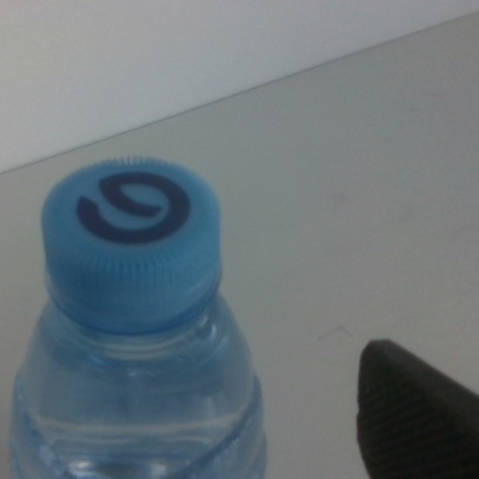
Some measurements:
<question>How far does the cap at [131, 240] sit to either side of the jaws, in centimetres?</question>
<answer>left by 1.9 cm</answer>
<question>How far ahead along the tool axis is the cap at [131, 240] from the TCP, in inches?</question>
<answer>8.9 in</answer>
